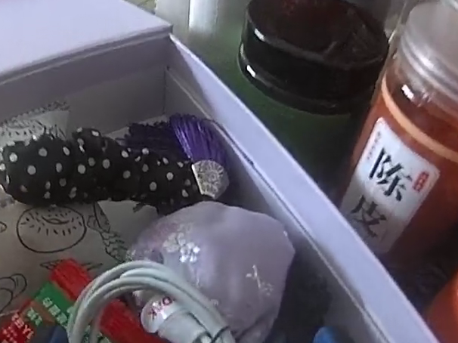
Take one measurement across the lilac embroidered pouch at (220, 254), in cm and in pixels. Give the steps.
Physical size ≈ 5.2 cm
Edges: (173, 213), (280, 305)
Size in pixels = √((280 - 173)² + (305 - 213)²) = 141 px
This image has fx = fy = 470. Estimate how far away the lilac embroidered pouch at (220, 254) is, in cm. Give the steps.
Depth = focal length · physical size / size in pixels = 470 · 5.2 / 141 = 17.3 cm
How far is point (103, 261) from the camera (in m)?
0.180
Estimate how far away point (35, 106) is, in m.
0.226
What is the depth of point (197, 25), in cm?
27.1
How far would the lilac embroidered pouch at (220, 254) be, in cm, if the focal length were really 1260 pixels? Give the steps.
Depth = focal length · physical size / size in pixels = 1260 · 5.2 / 141 = 46.5 cm
